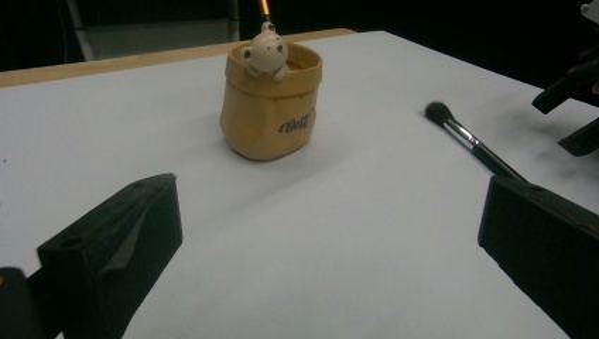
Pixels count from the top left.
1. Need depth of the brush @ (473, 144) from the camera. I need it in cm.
30.4 cm
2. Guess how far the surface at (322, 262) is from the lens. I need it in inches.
7.5 in
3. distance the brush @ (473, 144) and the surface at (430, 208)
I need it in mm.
111 mm
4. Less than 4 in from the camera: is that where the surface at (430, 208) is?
nope
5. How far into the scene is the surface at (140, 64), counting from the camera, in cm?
43.5 cm
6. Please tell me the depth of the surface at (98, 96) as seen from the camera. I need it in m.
0.315 m
